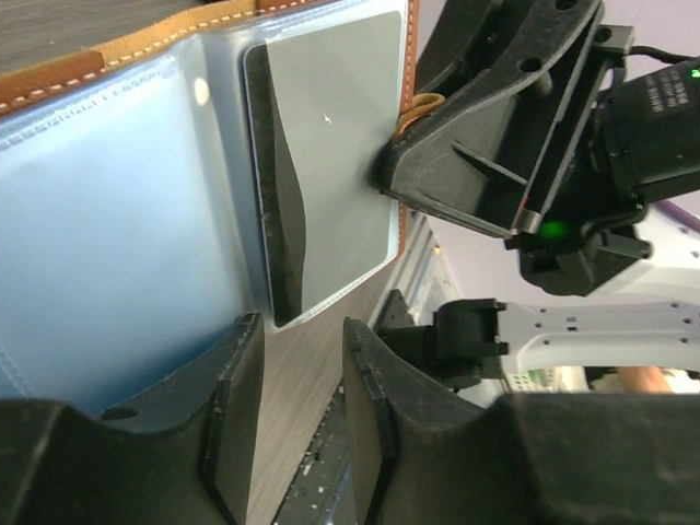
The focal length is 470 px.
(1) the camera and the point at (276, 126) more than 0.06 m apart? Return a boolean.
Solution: True
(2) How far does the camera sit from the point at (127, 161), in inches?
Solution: 3.8 in
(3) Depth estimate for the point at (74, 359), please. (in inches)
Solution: 3.7 in
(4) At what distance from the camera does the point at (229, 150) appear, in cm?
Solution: 11.5 cm
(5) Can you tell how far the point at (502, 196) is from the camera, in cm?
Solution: 19.7 cm
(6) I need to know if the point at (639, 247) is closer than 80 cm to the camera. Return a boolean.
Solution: True
